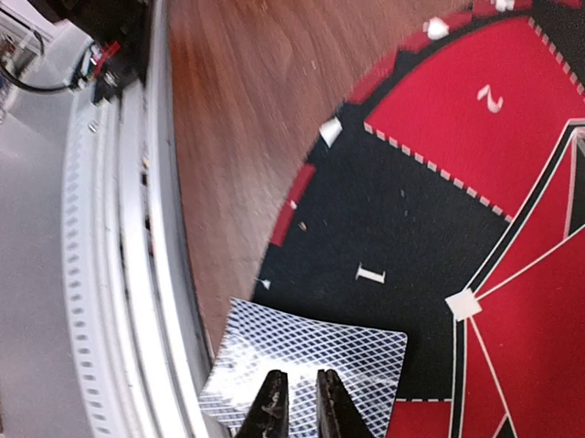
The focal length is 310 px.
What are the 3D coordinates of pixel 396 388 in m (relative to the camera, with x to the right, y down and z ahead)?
(0.044, 0.077, 0.119)

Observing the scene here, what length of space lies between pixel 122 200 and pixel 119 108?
93 millimetres

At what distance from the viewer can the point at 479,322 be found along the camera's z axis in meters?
0.12

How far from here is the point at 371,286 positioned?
0.14 meters

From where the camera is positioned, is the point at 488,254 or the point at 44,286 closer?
the point at 488,254

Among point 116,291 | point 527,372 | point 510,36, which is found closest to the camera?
point 527,372

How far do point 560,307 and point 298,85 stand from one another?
0.18 meters

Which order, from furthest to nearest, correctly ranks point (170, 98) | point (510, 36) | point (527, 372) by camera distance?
point (170, 98) → point (510, 36) → point (527, 372)

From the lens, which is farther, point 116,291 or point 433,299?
point 116,291

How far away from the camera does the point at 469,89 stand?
138 mm

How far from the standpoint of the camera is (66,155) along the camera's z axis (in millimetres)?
250

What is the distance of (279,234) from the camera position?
0.16 meters

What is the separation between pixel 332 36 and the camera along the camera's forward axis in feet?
0.57

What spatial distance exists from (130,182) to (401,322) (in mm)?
201

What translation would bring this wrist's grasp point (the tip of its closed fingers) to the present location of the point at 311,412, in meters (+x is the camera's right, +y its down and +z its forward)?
(0.005, 0.032, 0.026)

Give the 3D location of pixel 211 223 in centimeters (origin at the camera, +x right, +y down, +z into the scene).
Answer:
(-4.9, 0.4, 17.5)

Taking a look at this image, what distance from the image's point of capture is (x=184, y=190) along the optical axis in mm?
188

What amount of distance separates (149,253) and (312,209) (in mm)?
113

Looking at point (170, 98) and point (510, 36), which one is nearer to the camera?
point (510, 36)

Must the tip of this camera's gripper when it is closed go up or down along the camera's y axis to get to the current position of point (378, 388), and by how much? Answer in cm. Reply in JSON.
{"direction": "down", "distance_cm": 2.1}

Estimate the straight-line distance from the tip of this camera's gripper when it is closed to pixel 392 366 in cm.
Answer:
4.9

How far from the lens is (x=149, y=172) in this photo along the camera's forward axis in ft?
0.66

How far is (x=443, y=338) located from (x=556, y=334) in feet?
0.19

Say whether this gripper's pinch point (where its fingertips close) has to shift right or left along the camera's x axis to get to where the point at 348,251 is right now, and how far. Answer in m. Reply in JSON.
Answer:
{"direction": "right", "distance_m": 0.023}

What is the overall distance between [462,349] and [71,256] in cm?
28.2

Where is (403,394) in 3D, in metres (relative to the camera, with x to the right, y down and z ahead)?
(0.049, 0.082, 0.121)

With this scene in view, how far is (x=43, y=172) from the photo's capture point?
0.865 ft
